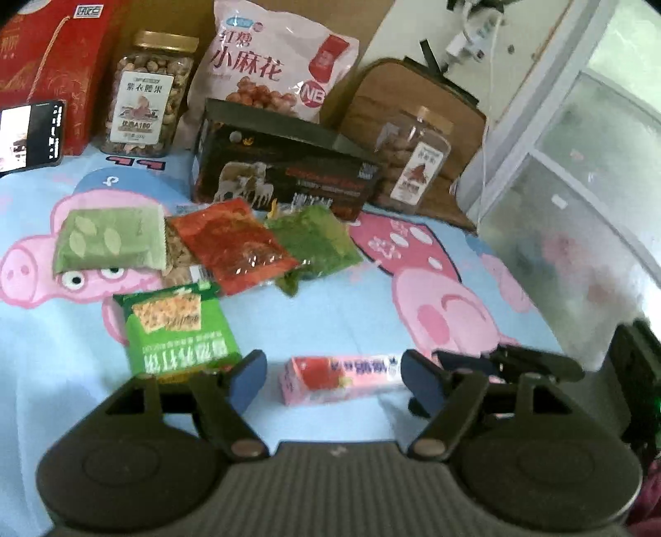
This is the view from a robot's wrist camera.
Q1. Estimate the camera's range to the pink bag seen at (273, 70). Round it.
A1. Its depth is about 33 cm.

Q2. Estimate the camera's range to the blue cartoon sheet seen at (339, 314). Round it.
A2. Its depth is about 25 cm.

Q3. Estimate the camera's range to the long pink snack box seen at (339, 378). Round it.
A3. Its depth is about 17 cm.

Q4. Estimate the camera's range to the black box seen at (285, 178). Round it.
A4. Its depth is about 29 cm.

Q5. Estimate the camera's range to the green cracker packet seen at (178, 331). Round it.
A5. Its depth is about 15 cm.

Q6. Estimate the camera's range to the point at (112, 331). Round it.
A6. Its depth is about 14 cm.

